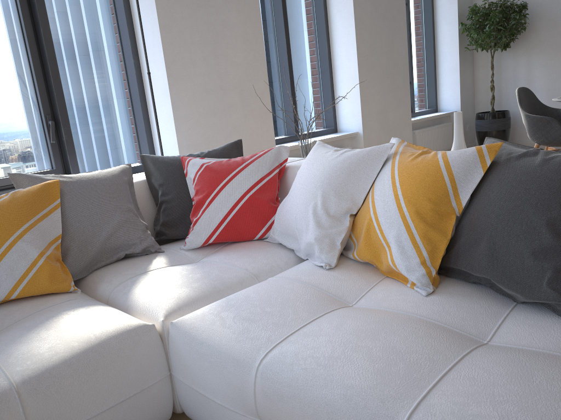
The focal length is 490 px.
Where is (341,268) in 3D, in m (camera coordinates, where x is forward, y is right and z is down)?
(1.69, 0.21, 0.20)

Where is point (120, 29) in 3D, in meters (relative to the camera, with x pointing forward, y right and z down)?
(3.69, -1.21, -1.37)

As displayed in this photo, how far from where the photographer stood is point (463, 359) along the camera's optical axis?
1.09 m

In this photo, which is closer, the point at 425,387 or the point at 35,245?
the point at 425,387

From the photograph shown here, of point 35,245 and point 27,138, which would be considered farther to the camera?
point 27,138

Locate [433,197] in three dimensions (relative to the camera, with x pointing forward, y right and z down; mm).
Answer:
(1484, 466, -39)

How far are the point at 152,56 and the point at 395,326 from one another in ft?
9.81

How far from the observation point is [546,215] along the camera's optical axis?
4.07ft

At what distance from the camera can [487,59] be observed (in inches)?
266

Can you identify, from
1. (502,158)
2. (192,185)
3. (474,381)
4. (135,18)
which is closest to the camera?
(474,381)

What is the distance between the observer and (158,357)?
1500 millimetres

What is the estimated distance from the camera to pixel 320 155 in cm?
195

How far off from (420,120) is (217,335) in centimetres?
536

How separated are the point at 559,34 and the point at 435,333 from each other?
6291mm

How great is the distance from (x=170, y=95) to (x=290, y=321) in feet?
8.48

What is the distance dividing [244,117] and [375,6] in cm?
222

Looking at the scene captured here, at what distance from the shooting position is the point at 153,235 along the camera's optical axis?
2.40 m

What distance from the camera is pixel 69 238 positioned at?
1.95 metres

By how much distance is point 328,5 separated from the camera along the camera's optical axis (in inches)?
202

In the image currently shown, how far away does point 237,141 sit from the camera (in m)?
2.57

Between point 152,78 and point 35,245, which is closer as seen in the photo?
point 35,245

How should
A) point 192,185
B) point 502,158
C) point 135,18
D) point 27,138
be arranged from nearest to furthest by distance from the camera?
point 502,158 → point 192,185 → point 27,138 → point 135,18

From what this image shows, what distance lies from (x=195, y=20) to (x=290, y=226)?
235cm
